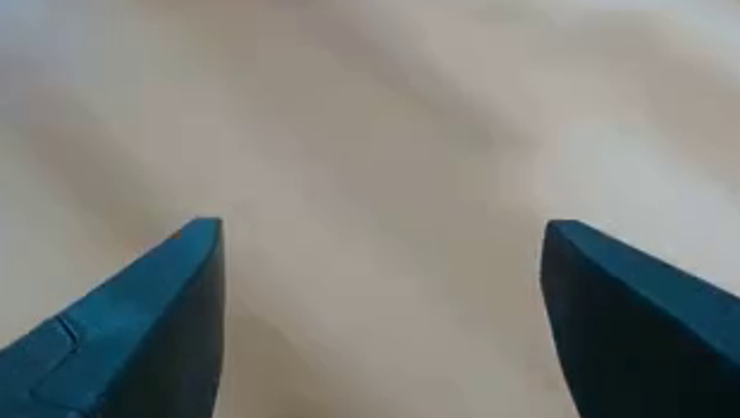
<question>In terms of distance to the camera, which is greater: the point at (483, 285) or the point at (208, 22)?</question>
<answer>the point at (208, 22)</answer>
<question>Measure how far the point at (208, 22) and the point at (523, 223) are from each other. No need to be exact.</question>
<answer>around 14 cm</answer>
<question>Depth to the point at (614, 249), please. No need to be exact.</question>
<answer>around 10 cm</answer>
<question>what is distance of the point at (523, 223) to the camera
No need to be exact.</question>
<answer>around 25 cm</answer>
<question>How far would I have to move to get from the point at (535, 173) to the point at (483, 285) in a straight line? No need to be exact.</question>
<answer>around 4 cm</answer>
